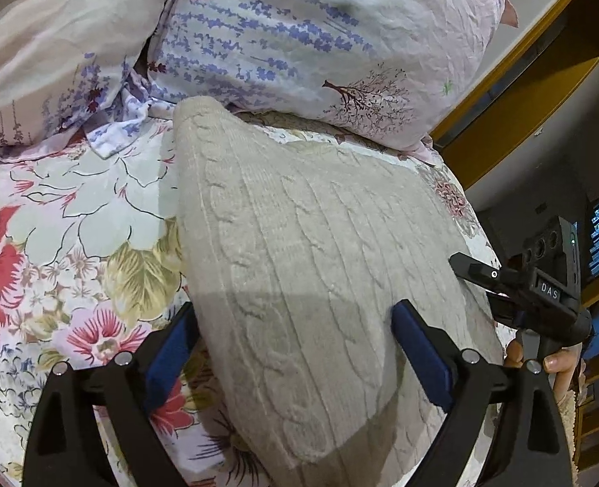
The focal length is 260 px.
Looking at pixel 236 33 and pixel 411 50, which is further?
pixel 411 50

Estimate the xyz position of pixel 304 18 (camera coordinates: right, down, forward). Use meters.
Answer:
(0.004, -0.169, 0.138)

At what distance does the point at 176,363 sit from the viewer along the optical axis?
8.0 cm

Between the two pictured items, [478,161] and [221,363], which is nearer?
[221,363]

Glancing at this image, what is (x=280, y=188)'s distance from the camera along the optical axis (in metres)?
0.11

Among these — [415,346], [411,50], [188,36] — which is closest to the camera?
[415,346]

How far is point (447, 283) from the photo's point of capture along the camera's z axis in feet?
0.52

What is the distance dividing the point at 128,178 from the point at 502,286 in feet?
0.90

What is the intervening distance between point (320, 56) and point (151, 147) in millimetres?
151

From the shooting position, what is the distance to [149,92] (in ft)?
0.48

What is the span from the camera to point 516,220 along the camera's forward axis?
6.781 feet

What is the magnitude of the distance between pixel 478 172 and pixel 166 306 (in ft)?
5.50

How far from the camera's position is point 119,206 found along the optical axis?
0.12 metres

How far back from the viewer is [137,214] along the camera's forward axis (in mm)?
121

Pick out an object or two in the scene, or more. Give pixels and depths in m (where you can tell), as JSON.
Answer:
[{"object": "floral bedsheet", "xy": [69, 223]}, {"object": "lavender-print pillows", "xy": [299, 48], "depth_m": 0.160}]

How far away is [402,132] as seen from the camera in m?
0.29

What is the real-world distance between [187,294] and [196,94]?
0.15m

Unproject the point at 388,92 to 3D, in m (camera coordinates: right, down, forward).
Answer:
(0.096, -0.161, 0.229)
